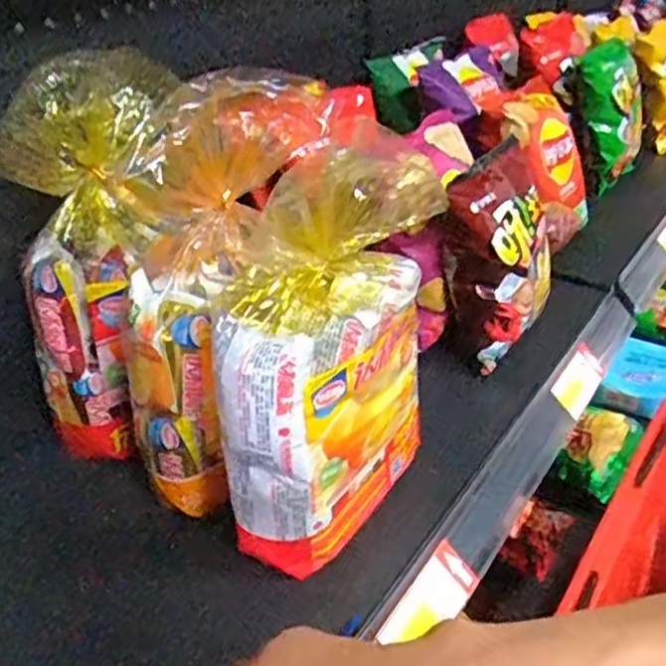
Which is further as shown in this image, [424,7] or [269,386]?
[424,7]

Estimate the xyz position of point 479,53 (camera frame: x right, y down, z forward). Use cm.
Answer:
(17.5, -33.4, 82.8)

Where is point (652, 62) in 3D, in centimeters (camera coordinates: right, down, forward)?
(47.4, -40.2, 103.0)

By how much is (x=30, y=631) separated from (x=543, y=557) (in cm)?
57.2

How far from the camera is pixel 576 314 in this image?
2.695 ft

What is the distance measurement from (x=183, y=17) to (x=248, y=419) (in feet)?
1.252

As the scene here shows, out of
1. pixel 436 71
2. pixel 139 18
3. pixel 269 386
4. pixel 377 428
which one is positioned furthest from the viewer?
pixel 436 71

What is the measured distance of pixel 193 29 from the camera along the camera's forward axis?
0.605 meters

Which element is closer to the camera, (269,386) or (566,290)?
(269,386)

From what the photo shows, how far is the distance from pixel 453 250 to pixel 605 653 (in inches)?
15.33

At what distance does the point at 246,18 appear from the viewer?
0.652 meters

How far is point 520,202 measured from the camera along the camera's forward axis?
630mm

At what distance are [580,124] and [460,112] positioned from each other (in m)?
0.247

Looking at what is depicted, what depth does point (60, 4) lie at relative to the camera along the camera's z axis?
0.499 m

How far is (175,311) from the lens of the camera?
0.446 m

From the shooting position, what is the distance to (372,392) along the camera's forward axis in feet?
1.496

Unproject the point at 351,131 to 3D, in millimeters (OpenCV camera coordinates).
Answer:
(18, -202, 697)

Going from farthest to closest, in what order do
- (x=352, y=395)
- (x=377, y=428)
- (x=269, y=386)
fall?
(x=377, y=428) > (x=352, y=395) > (x=269, y=386)

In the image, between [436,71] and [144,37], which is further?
[436,71]

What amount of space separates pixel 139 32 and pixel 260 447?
36.3cm

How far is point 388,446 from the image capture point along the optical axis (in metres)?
0.508

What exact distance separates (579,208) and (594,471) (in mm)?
367

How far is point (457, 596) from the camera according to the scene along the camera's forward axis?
1.566 ft
